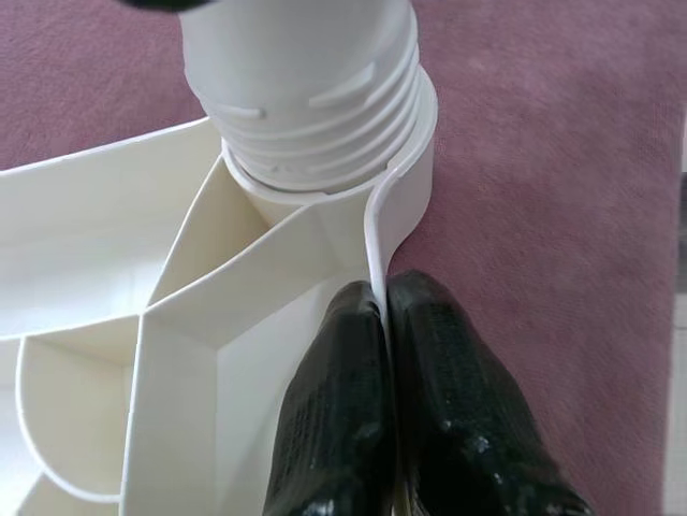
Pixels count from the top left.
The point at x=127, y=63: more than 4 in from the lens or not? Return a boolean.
true
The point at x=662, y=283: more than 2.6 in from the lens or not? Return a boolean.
true
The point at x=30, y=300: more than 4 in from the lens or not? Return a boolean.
true
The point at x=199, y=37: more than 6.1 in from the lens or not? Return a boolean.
false
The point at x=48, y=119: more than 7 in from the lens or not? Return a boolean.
true
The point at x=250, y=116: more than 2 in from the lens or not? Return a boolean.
true
